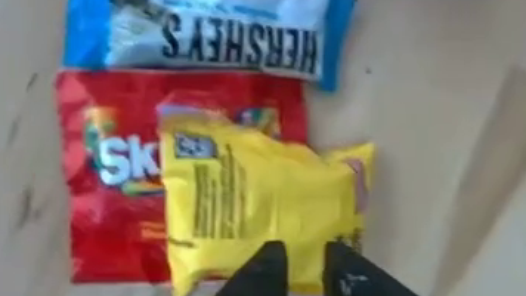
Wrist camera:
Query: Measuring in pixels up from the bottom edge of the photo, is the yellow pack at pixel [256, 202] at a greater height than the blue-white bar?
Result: No
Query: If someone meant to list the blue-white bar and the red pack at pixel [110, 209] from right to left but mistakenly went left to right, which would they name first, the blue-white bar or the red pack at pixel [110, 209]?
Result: The red pack
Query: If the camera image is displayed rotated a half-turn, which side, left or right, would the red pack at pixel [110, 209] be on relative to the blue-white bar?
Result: Right
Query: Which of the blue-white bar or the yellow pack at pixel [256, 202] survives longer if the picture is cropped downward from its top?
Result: The yellow pack
